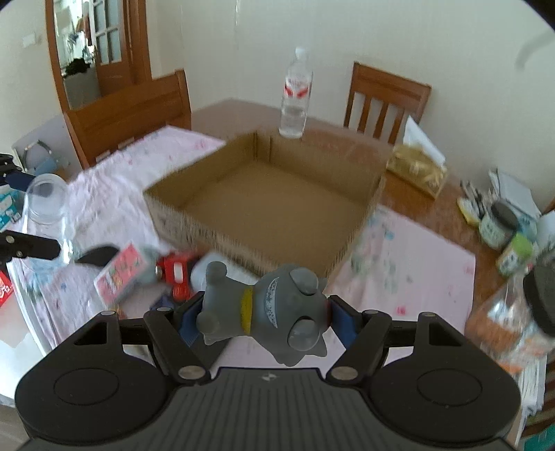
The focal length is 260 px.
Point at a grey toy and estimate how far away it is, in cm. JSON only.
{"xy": [284, 311], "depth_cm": 10.7}
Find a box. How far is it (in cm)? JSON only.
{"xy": [270, 201], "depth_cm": 40.1}
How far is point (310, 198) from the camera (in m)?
0.41
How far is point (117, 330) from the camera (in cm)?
7.1
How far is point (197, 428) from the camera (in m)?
0.04
